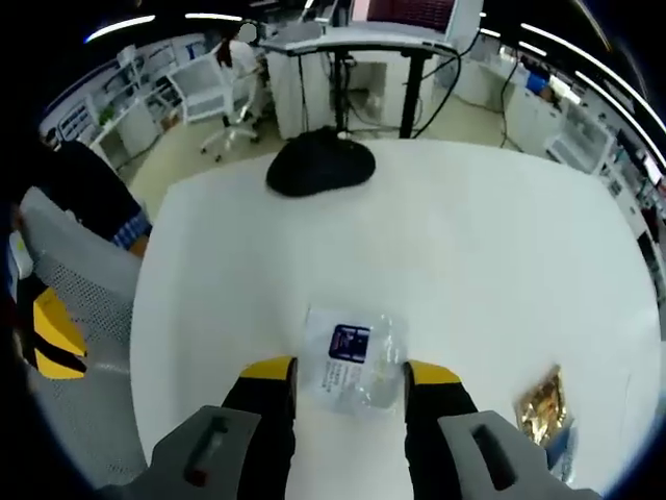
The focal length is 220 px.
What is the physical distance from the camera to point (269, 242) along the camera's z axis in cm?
16.3

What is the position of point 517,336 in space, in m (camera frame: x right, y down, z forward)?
(0.131, 0.059, 0.125)

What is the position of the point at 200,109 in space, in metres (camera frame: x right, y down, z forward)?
(-1.062, -1.090, 1.040)

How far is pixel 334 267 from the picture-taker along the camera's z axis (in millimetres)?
153

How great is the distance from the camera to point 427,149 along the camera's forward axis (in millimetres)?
232

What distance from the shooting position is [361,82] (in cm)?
172.2

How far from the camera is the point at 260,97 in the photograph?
4.566ft

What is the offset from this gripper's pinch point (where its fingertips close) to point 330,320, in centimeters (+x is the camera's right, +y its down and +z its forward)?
(-2.2, -1.8, 0.7)

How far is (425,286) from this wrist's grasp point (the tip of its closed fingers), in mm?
60

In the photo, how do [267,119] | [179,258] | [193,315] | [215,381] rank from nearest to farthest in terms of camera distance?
1. [215,381]
2. [193,315]
3. [179,258]
4. [267,119]

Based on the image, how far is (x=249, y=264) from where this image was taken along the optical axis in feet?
0.50

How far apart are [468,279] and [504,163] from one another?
22.5cm

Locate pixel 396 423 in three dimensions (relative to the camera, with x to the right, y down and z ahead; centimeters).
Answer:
(2.9, 9.6, 10.3)

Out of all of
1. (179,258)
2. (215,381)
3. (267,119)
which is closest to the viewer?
(215,381)

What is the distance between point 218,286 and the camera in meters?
0.14

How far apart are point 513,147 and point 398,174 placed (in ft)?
8.53

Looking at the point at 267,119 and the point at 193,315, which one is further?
the point at 267,119

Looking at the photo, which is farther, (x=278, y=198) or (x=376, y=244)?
(x=278, y=198)

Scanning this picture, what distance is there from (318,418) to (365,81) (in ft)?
8.21

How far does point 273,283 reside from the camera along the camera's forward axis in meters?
0.15

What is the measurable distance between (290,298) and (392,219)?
3.96 inches

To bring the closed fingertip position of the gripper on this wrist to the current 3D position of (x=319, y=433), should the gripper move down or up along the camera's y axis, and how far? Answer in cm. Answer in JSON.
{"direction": "down", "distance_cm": 4.6}

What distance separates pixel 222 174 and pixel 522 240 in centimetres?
33.1

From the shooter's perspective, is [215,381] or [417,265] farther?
[417,265]

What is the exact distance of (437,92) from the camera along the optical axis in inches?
92.32

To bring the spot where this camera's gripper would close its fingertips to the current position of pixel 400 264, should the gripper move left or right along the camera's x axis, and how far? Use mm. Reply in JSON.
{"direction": "right", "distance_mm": 26}

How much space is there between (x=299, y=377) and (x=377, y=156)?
0.711 ft
